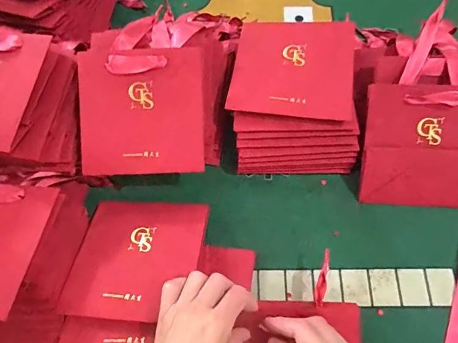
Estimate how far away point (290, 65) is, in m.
0.432
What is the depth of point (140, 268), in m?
0.403
